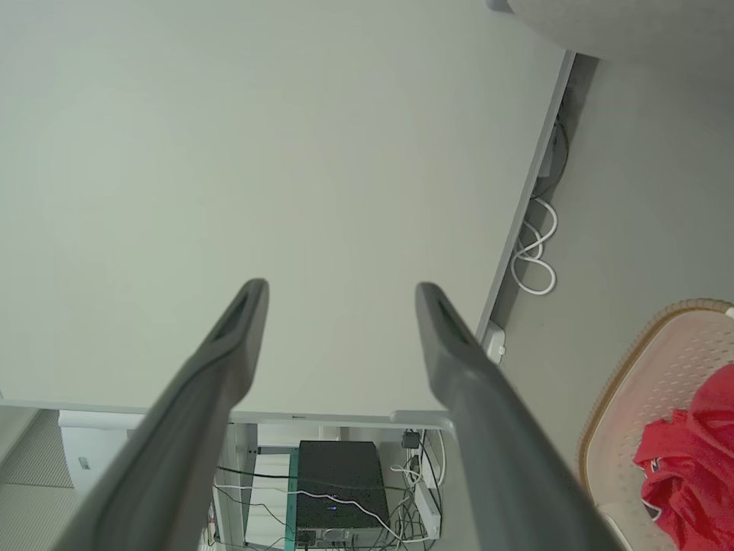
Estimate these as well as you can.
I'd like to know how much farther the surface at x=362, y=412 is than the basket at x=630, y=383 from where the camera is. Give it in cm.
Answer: It's 59.2 cm farther away.
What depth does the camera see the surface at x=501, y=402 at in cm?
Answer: About 7.0 cm from the camera.
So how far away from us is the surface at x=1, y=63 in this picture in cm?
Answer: Its depth is about 52.8 cm.
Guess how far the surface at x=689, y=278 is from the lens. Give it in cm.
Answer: 50.1 cm.
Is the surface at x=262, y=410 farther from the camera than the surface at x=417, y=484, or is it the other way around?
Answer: The surface at x=417, y=484 is the more distant one.
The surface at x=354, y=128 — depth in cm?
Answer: The camera is 65.7 cm from the surface at x=354, y=128.
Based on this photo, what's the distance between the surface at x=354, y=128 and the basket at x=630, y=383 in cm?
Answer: About 54.4 cm, straight-line.
